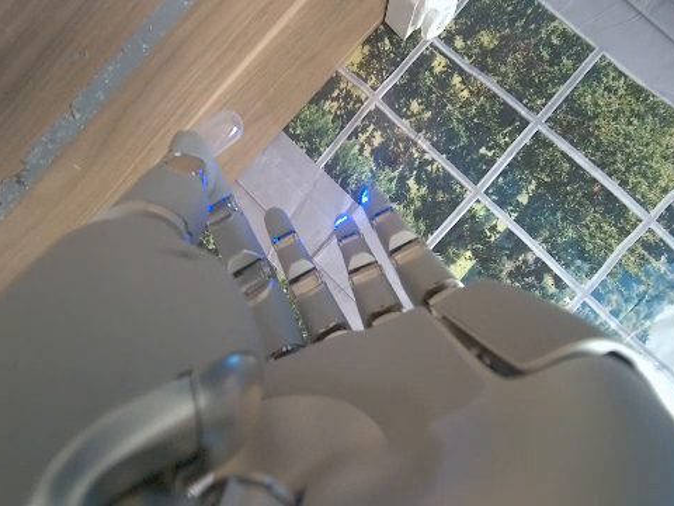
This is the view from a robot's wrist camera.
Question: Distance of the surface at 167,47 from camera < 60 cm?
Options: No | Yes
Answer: Yes

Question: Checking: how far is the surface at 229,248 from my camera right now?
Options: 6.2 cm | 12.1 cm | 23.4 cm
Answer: 12.1 cm

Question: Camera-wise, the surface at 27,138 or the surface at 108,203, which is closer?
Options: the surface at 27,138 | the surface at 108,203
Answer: the surface at 27,138

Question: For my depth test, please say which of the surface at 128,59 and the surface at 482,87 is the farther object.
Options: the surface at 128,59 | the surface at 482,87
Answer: the surface at 482,87

